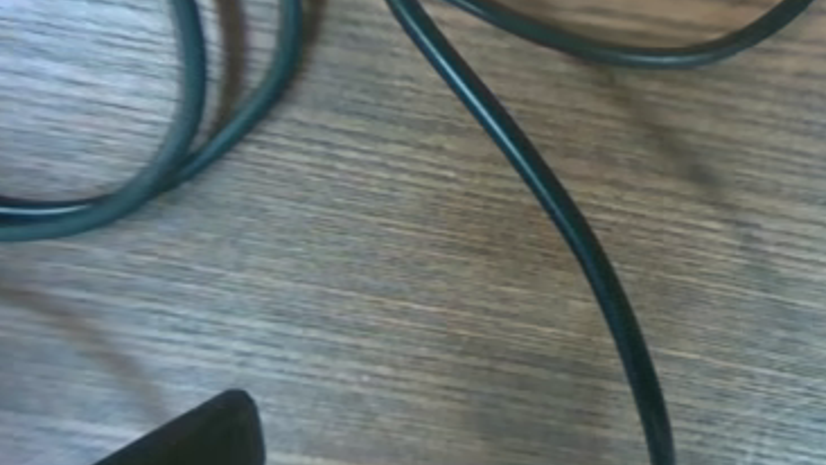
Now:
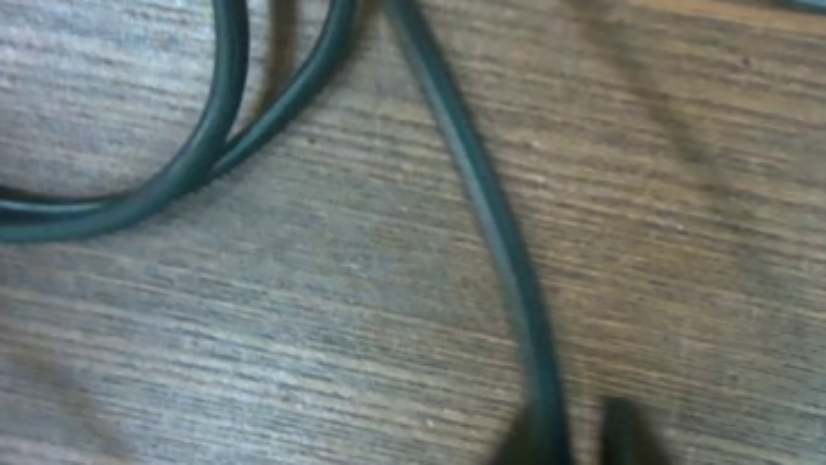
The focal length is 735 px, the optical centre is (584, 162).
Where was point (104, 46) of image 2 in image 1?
[76, 70]
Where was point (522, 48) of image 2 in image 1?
[433, 69]
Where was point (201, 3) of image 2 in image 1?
[162, 34]
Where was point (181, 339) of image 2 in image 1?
[148, 317]
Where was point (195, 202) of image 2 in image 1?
[161, 200]
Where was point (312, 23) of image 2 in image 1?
[259, 50]
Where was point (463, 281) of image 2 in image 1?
[390, 258]
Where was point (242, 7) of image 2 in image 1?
[198, 38]
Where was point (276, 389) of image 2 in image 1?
[232, 356]
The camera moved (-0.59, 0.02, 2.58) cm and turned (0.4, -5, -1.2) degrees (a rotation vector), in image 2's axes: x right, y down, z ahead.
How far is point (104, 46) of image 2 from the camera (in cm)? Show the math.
Same point in image 1: (76, 70)
Lens distortion: small
Corrected for the turn = (76, 70) rotated by (-0.4, 5, 1.2) degrees = (168, 71)
Parallax in x = 168 - 104 = 64 px
Pixels from centre = 168 - 584 = -416 px
Depth = (focal length · move right - pixels from centre · move ahead) / parallax = (735 · (-0.59) - (-416) · 2.58) / 64 = (-433.65 - (-1073.28)) / 64 = 639.63 / 64 = 10.0 cm
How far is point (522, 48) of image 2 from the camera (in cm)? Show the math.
Same point in image 1: (433, 69)
Lens distortion: small
Corrected for the turn = (433, 69) rotated by (-0.4, 5, 1.2) degrees = (501, 73)
Parallax in y = 73 - 48 = 25 px
Pixels from centre = 73 - 162 = -89 px
Depth = (focal length · move down - pixels from centre · move ahead) / parallax = (735 · 0.02 - (-89) · 2.58) / 25 = (14.7 - (-229.62)) / 25 = 244.32 / 25 = 9.8 cm
